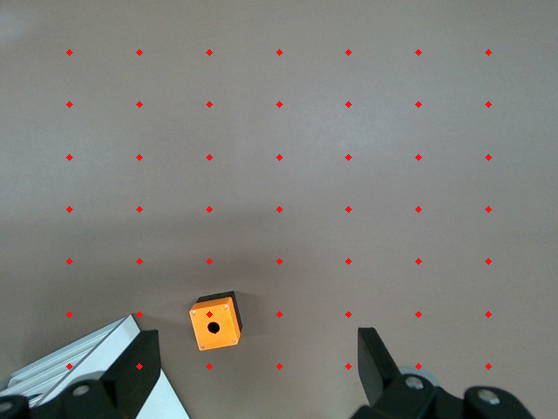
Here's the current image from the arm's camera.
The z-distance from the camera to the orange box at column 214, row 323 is 61.5 centimetres.
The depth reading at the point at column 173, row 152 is 61.6 centimetres.
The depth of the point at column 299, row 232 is 62.8 centimetres.
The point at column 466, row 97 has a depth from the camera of 57.9 centimetres.
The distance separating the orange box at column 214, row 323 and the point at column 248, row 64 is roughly 46.7 centimetres.
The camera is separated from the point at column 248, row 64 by 58.7 centimetres.
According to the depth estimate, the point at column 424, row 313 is 64.0 centimetres from the camera.
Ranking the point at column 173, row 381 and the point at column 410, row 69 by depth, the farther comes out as the point at column 173, row 381.
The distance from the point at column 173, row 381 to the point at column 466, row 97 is 77.6 centimetres.
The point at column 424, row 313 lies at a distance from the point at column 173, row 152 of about 56.0 centimetres.
